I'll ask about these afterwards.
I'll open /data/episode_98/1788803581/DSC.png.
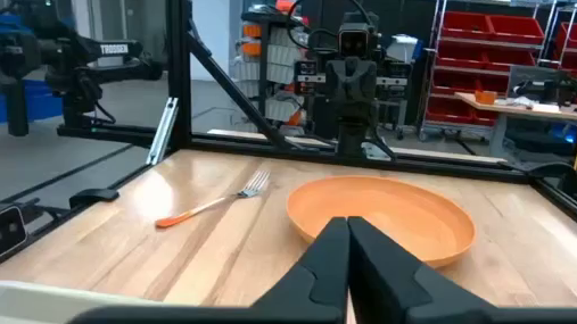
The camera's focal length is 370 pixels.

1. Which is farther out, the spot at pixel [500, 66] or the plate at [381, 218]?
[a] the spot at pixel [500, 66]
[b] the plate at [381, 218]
[a]
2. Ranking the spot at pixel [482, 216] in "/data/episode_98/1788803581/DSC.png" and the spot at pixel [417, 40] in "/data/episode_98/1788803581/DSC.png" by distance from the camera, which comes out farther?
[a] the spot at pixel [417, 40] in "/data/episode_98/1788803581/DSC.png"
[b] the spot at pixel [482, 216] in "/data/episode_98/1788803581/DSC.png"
[a]
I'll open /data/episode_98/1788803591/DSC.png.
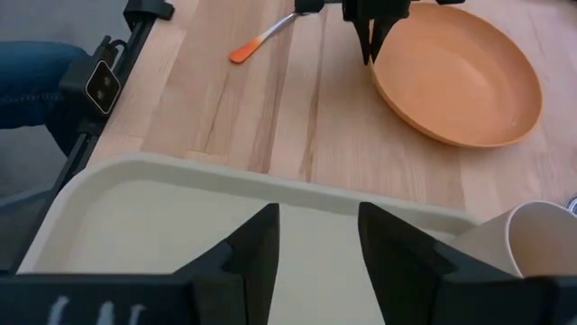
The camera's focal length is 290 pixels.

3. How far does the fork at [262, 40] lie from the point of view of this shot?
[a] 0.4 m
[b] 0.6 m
[a]
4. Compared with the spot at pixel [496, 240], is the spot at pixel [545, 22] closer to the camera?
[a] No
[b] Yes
[a]
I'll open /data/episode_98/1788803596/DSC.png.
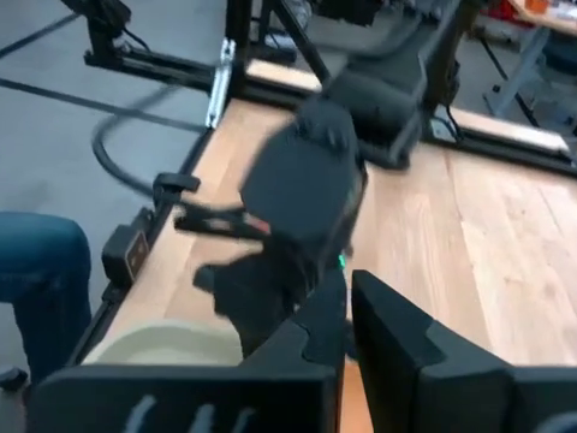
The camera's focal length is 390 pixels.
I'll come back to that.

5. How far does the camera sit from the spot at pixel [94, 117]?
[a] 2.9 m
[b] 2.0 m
[b]
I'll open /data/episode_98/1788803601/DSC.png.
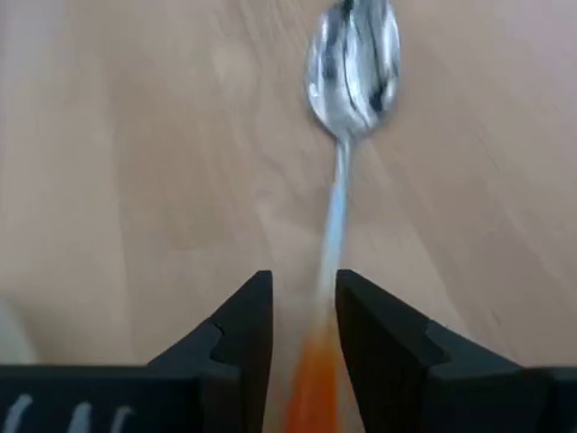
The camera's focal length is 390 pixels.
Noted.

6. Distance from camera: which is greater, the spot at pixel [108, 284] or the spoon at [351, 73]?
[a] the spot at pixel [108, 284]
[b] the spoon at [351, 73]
[b]
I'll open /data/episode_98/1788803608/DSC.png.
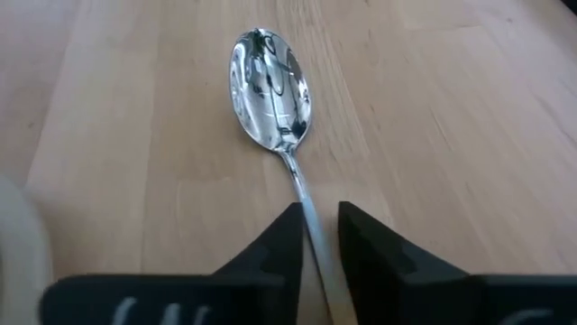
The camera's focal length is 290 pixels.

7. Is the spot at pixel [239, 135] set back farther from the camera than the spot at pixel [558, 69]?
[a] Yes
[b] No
[b]
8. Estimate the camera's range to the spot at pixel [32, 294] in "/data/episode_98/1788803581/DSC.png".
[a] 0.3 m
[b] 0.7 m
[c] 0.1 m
[a]
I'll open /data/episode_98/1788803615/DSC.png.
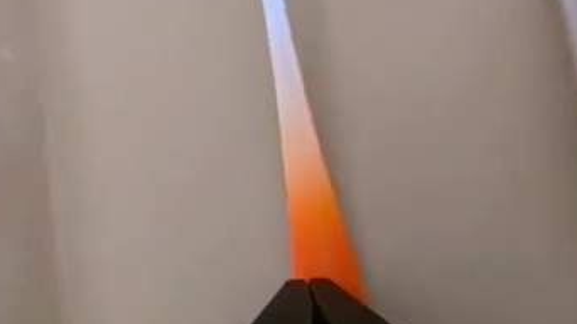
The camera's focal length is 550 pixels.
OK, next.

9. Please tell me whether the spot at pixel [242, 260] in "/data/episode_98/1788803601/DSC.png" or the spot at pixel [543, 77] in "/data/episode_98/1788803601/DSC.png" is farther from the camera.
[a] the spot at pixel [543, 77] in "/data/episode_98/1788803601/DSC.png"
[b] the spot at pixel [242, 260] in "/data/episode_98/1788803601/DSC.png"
[a]
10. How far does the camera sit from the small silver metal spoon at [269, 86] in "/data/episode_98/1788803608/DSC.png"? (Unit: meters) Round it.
0.1 m
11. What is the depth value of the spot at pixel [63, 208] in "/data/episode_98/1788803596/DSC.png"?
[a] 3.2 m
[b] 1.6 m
[b]
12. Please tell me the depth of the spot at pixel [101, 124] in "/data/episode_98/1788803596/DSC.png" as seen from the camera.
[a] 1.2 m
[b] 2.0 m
[b]
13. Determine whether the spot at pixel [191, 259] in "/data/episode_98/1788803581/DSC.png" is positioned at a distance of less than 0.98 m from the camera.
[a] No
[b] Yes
[b]
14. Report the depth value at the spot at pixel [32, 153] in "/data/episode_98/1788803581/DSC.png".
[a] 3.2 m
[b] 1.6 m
[a]
